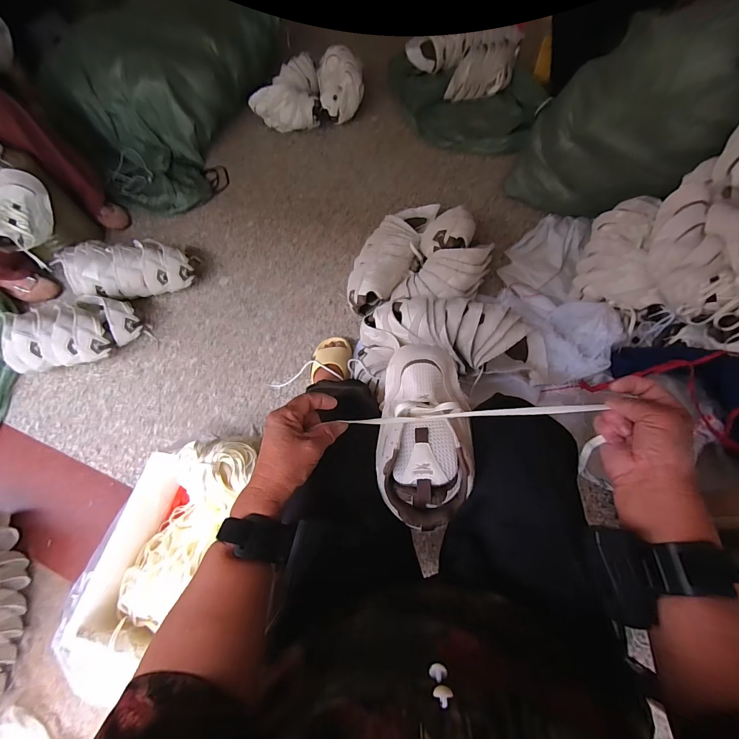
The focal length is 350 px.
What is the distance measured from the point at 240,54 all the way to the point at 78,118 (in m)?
0.635

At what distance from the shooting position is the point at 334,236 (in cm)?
117.0

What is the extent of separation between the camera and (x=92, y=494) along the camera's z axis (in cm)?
86.6

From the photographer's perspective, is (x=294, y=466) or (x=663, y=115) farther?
(x=663, y=115)

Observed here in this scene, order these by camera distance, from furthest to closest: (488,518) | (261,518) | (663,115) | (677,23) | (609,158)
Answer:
(609,158) > (663,115) > (677,23) > (488,518) > (261,518)

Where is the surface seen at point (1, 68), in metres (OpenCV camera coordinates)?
(-1.329, -1.089, 1.272)

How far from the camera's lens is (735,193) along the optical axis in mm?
632

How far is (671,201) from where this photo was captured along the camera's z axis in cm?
69.1

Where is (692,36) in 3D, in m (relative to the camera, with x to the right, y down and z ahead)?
(0.561, -0.578, 0.604)

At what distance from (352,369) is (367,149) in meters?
0.951

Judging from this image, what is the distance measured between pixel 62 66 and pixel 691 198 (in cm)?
180.4

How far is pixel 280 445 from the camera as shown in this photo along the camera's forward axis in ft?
1.165

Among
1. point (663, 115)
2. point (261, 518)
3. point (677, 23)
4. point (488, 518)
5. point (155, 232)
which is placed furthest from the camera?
point (155, 232)

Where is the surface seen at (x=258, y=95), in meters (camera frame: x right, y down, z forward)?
(-0.430, -1.061, 1.357)

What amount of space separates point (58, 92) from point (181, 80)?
0.414 metres

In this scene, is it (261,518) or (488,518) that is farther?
(488,518)

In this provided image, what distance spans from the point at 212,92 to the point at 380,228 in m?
0.880

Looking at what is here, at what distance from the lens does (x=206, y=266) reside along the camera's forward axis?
3.742ft

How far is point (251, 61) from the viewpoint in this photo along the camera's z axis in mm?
1411

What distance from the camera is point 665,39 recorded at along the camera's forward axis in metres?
0.633

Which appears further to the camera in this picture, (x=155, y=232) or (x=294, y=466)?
(x=155, y=232)

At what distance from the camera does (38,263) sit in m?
1.044

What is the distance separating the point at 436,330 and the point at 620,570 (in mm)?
570
